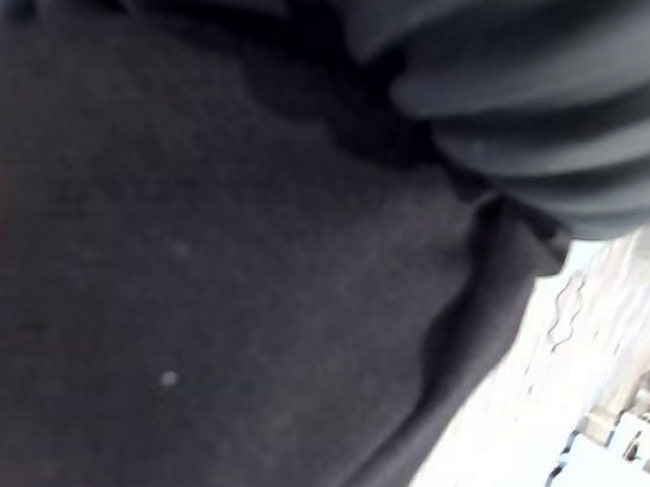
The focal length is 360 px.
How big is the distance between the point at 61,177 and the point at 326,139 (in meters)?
0.052

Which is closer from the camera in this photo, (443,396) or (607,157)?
(607,157)

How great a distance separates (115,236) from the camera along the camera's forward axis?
74mm

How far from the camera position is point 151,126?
0.076 m

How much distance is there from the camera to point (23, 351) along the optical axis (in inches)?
2.58

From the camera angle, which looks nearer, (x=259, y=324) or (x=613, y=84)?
(x=613, y=84)

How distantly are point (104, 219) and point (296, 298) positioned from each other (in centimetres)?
4.0

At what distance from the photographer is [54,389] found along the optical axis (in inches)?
2.61

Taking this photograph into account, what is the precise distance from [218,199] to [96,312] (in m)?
0.030

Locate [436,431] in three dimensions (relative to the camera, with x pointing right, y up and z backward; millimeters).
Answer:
(26, -43, -83)

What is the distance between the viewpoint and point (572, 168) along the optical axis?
0.067 meters

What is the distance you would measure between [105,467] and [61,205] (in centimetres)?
4.9

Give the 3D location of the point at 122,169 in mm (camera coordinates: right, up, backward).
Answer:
(-40, 15, -75)

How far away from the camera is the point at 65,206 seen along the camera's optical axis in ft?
0.242

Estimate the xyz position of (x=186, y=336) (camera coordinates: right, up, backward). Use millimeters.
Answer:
(-26, -18, -71)

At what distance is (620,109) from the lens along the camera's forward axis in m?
0.058

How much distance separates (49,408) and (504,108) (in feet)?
0.307

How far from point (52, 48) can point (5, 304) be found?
0.048m

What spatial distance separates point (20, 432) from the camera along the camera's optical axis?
0.064 m

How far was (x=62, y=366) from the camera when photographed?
0.219ft

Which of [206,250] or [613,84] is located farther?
[206,250]
